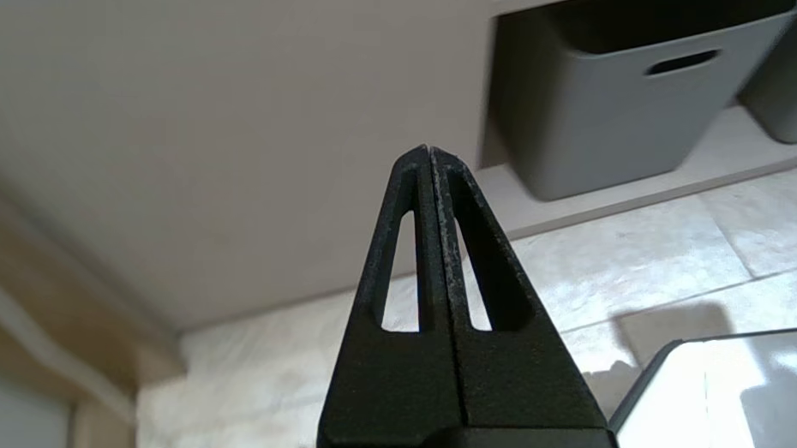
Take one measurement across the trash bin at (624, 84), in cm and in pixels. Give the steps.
Actual span: about 31.1 cm
Opposite edges: (495, 115), (766, 51)
Span in pixels = sqrt((766 - 495)^2 + (115 - 51)^2) = 278 px
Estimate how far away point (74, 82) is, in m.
0.361
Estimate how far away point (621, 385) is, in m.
0.668
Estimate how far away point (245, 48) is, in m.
0.374
